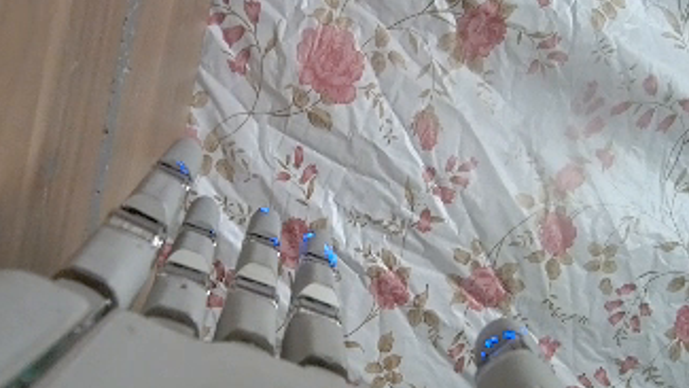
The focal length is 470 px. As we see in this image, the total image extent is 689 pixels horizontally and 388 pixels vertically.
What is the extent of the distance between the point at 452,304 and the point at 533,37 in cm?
29.9

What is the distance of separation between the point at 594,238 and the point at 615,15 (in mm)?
239

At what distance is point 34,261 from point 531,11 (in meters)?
0.558

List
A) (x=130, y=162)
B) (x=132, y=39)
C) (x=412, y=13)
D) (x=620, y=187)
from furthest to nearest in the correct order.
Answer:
(x=620, y=187)
(x=412, y=13)
(x=130, y=162)
(x=132, y=39)

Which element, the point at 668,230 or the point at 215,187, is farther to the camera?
the point at 668,230

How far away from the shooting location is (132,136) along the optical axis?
304mm

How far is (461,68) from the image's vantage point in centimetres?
58.1

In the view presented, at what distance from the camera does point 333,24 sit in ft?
1.797

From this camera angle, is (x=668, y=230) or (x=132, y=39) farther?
(x=668, y=230)

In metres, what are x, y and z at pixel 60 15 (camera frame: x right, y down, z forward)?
(-0.110, -0.063, 0.176)

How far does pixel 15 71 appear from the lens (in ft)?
0.498

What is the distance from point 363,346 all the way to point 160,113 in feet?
1.133

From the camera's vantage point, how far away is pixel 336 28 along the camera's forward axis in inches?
21.58

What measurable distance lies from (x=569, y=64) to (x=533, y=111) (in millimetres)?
61

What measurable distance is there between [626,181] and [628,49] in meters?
0.142

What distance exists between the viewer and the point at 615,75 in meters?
0.604

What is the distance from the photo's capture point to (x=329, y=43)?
0.546 meters

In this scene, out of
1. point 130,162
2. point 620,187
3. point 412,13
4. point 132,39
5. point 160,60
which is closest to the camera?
point 132,39

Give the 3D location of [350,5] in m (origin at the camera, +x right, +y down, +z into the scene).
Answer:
(0.003, -0.193, 0.553)

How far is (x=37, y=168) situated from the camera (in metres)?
0.179

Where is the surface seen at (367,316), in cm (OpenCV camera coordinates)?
(2.5, 13.7, 56.5)

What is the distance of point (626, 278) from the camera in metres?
0.620
